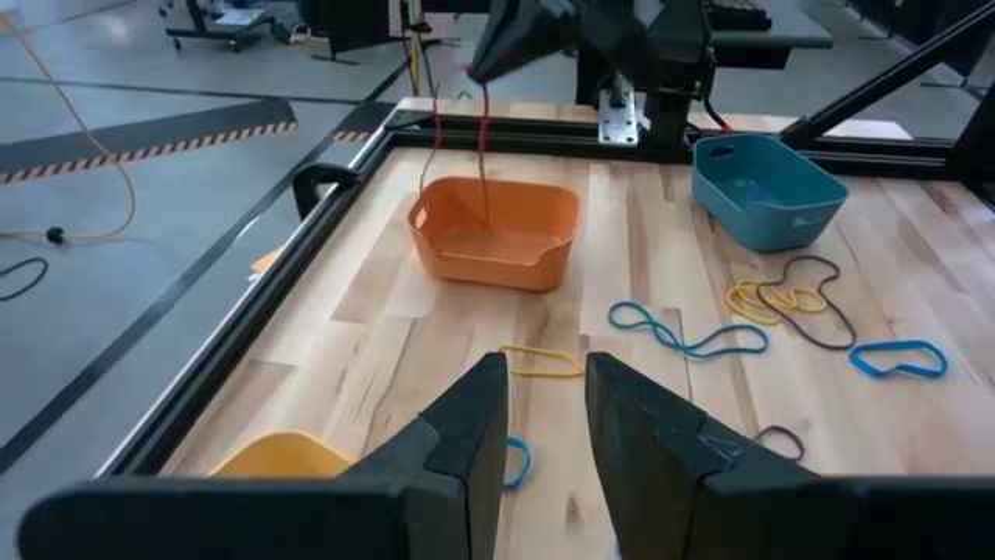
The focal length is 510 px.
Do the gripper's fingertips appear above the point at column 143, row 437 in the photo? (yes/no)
yes
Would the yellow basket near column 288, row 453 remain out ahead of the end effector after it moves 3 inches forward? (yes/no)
yes
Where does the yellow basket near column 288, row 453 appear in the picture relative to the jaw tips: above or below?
below
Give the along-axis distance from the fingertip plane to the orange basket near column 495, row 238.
16.3 inches
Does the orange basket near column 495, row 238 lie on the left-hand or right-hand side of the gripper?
left
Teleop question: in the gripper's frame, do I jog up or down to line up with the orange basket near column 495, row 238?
down
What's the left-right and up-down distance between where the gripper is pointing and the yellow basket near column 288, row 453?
5.3 inches left / 5.4 inches down
